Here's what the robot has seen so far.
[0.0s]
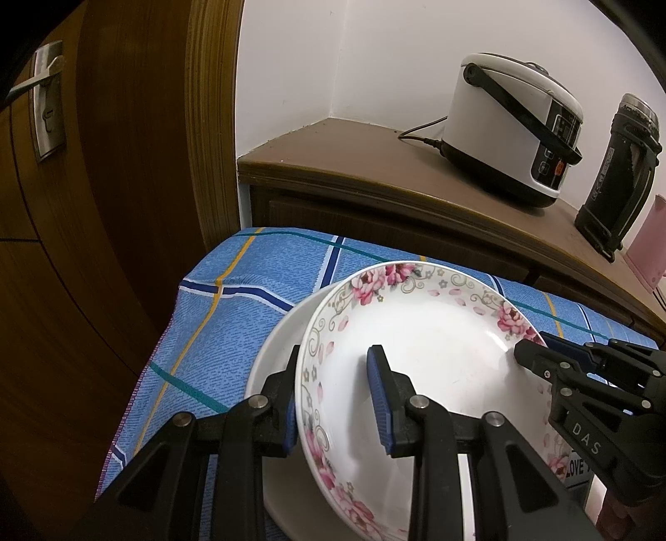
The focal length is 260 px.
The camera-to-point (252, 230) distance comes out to 242 millimeters.
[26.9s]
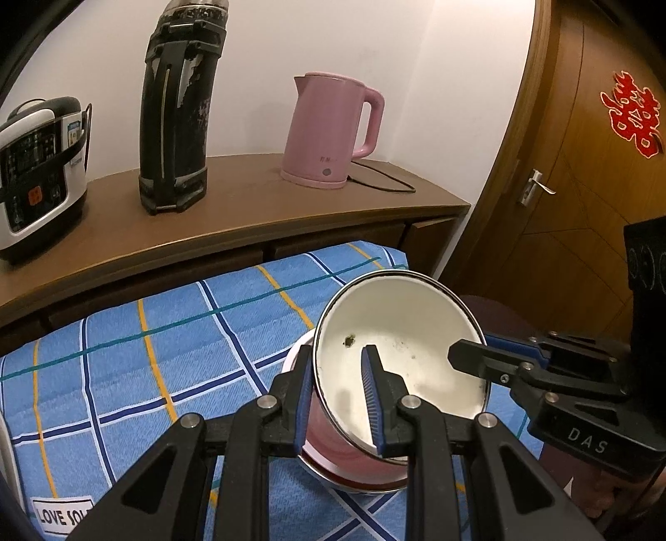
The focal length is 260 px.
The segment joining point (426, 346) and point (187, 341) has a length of 204 millimeters.
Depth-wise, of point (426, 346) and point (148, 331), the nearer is point (426, 346).
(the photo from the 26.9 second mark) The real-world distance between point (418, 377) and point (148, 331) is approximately 242 millimeters.
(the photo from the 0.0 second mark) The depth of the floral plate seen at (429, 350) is 143 millimeters.
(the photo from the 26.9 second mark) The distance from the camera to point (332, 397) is 134 millimeters.
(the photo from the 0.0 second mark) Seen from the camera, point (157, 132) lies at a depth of 144 millimeters.
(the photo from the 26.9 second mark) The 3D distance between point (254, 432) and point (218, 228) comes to 274 millimeters.
